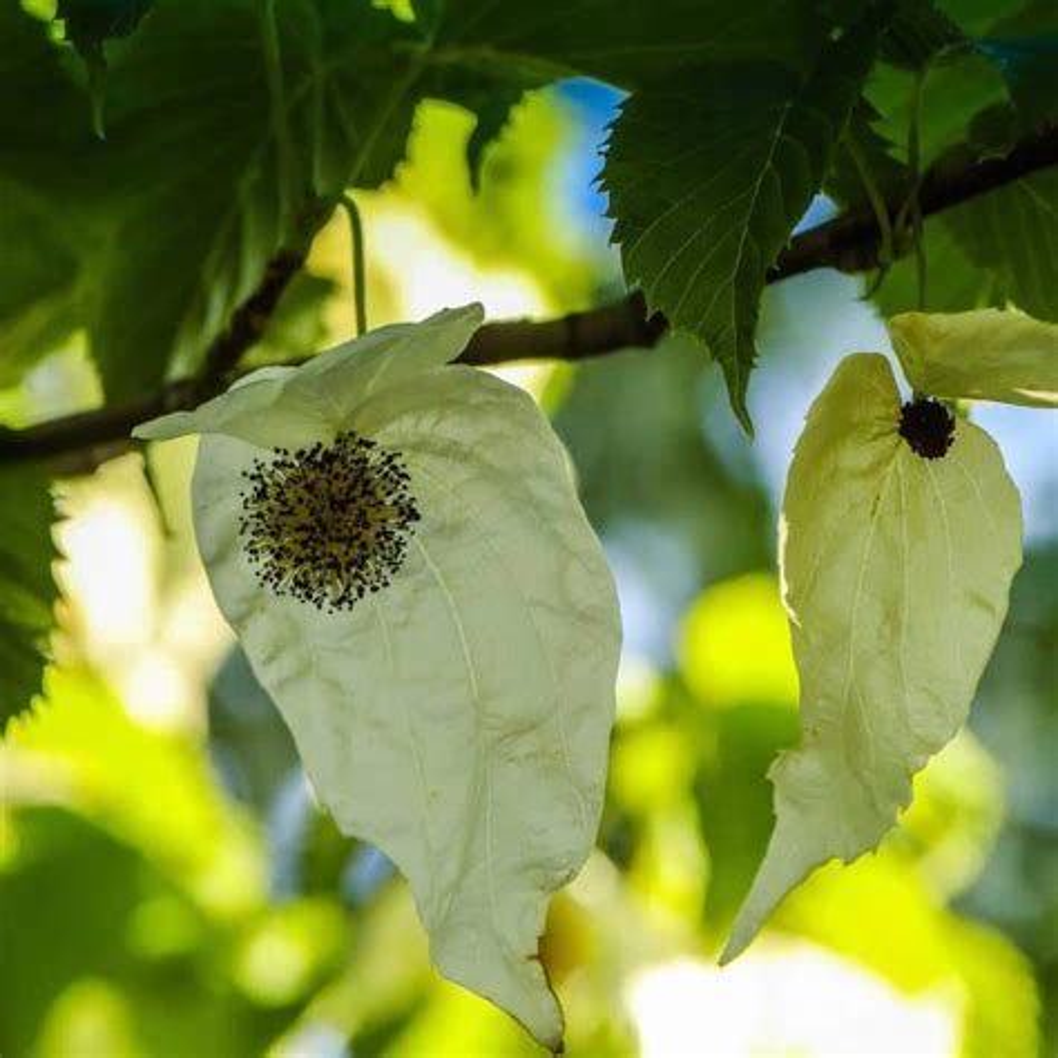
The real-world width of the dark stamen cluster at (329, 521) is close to 29 mm.
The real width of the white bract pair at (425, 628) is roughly 57 mm.
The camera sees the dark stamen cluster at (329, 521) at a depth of 551 mm.
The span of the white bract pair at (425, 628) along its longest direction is 115 mm.
